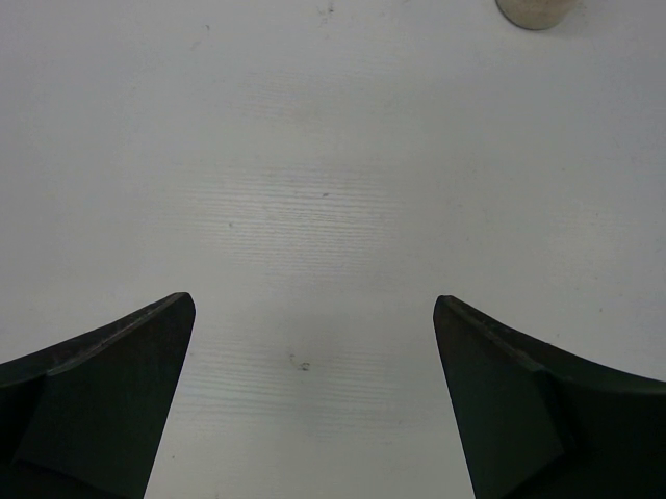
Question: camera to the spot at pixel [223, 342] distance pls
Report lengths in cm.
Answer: 29.9 cm

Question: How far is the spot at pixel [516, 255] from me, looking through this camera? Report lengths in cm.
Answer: 30.8 cm

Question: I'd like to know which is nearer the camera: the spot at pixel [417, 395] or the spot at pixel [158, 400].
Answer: The spot at pixel [158, 400]

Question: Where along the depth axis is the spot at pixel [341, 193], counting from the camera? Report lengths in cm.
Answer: 30.6 cm

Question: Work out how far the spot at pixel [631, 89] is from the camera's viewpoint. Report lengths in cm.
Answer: 31.6 cm

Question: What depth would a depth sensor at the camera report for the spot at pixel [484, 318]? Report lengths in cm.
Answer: 11.5 cm

